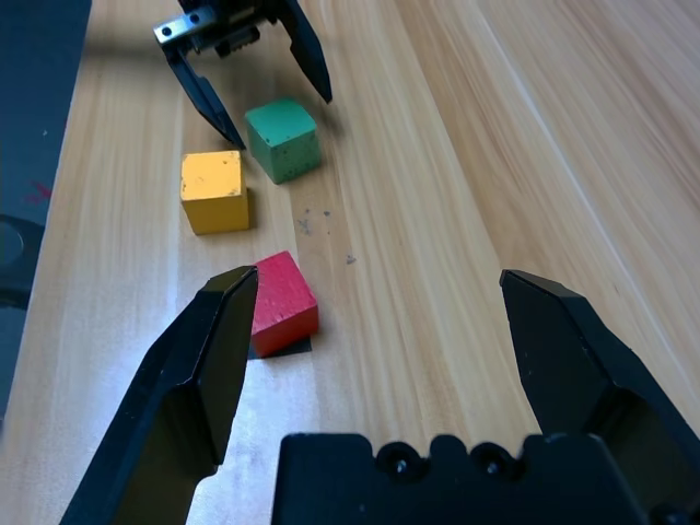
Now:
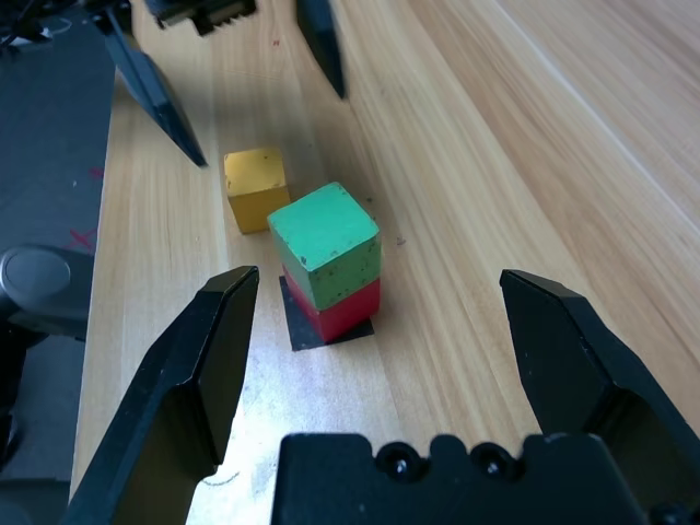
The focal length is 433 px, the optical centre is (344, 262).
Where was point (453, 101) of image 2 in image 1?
[424, 118]
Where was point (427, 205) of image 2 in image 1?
[382, 224]
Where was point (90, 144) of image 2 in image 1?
[65, 95]
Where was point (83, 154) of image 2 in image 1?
[57, 104]
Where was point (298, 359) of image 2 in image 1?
hidden
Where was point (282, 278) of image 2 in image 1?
hidden
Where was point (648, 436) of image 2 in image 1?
on the gripper
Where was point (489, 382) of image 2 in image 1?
[413, 410]
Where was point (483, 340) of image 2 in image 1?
[414, 368]
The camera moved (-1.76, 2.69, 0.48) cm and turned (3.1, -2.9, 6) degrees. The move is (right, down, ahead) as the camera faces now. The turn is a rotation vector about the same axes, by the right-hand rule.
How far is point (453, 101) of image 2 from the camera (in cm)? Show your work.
In image 1: (424, 118)
Lens distortion: small
Corrected for the turn = (424, 118) rotated by (-3.1, 2.9, -6) degrees = (431, 134)
Shift in y = 134 − 101 = 33 px
Pixels from centre = 134 − 262 = -128 px
Depth = (focal length × move down − pixels from centre × move ahead) / shift = (433 × 2.69 − (-128) × 0.48) / 33 = (1164.77 − (-61.44)) / 33 = 1226.21 / 33 = 37.2 cm
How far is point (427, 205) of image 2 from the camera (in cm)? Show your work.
In image 1: (382, 224)
Lens distortion: small
Corrected for the turn = (382, 224) rotated by (-3.1, 2.9, -6) degrees = (401, 242)
Shift in y = 242 − 205 = 37 px
Pixels from centre = 242 − 262 = -20 px
Depth = (focal length × move down − pixels from centre × move ahead) / shift = (433 × 2.69 − (-20) × 0.48) / 37 = (1164.77 − (-9.6)) / 37 = 1174.37 / 37 = 31.7 cm
